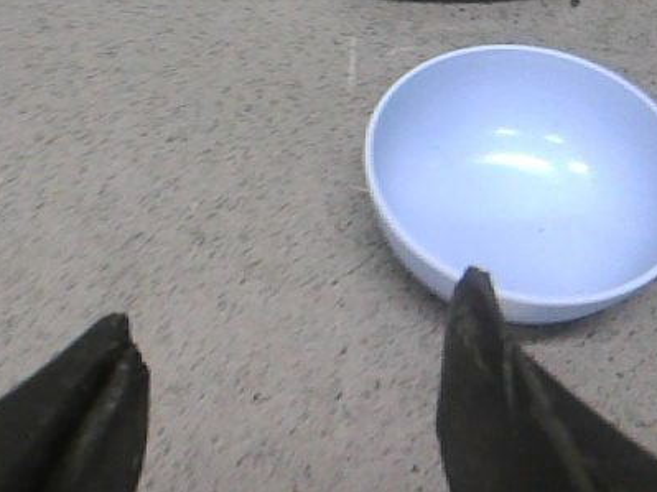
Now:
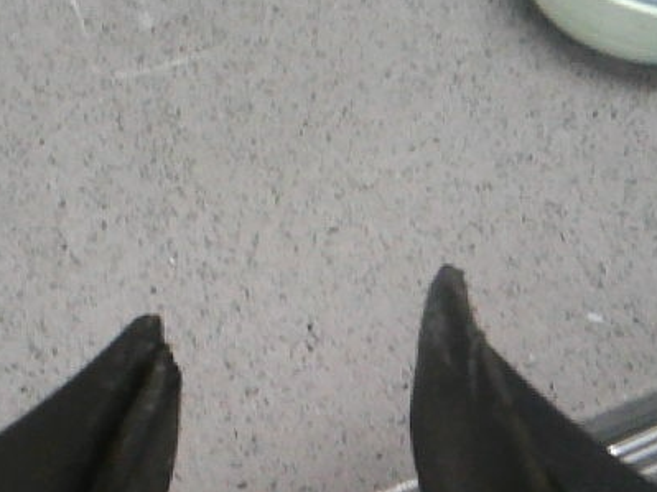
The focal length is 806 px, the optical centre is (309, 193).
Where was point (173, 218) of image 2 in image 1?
hidden
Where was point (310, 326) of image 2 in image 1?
out of view
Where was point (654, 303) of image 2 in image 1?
out of view
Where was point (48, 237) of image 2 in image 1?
[328, 381]
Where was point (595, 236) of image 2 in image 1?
out of view
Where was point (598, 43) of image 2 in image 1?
out of view
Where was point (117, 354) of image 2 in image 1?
on the gripper
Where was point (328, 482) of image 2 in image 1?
out of view
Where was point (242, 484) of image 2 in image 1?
out of view
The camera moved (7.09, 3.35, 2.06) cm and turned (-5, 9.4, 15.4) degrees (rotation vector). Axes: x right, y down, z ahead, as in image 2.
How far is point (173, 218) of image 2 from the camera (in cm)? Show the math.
Same point in image 1: hidden, so can't triangulate
Depth by eye ≈ 31.7 cm
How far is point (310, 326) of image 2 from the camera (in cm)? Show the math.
Same point in image 1: out of view, so can't triangulate
Depth by eye ≈ 29.3 cm
